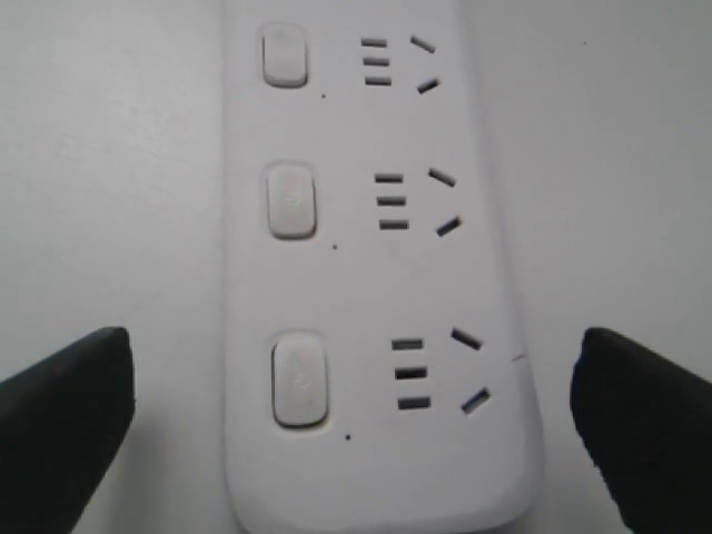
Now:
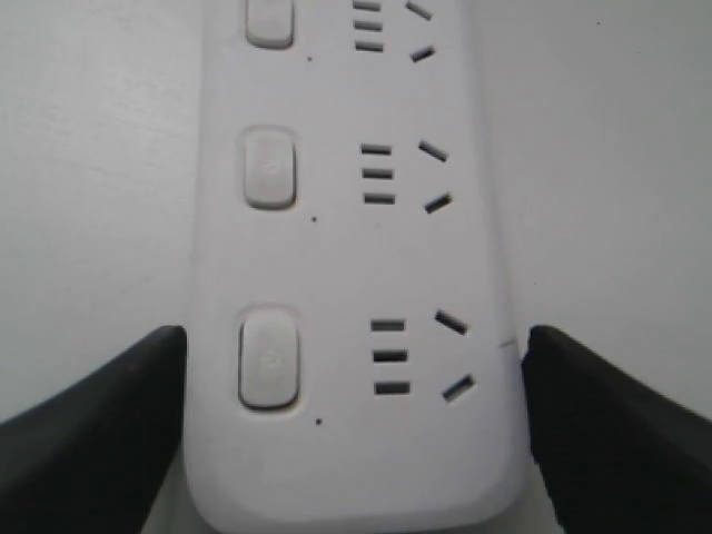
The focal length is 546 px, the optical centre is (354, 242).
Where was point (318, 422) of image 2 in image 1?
[348, 437]
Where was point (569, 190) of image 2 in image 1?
[570, 205]
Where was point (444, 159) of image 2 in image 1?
[452, 184]
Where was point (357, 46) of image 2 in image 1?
[367, 81]
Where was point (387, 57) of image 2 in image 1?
[395, 90]
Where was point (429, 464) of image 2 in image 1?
[452, 472]
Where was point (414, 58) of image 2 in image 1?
[420, 90]
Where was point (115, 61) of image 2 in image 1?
[139, 102]
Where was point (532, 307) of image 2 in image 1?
[540, 318]
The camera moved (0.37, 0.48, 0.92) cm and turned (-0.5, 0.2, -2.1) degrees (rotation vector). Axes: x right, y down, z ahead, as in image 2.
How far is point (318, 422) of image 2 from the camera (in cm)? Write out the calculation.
Match in image 1: (348, 437)
Lens distortion: small
With the camera's turn undone = (348, 437) rotated by (0.5, -0.2, 2.1) degrees = (339, 431)
Disparity in x = 339 − 318 = 21 px
Pixels from centre = 339 − 354 = -15 px
Depth = (focal length × move right − pixels from centre × move ahead) ÷ disparity = (546 × 0.37 − (-15) × 0.92) ÷ 21 = (202.02 − (-13.8)) ÷ 21 = 215.82 ÷ 21 = 10.3 cm
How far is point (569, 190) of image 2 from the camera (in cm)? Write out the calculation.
Match in image 1: (570, 205)
Lens distortion: small
With the camera's turn undone = (570, 205) rotated by (0.5, -0.2, 2.1) degrees = (569, 208)
Disparity in y = 208 − 190 = 18 px
Pixels from centre = 208 − 242 = -34 px
Depth = (focal length × move down − pixels from centre × move ahead) ÷ disparity = (546 × 0.48 − (-34) × 0.92) ÷ 18 = (262.08 − (-31.28)) ÷ 18 = 293.36 ÷ 18 = 16.3 cm
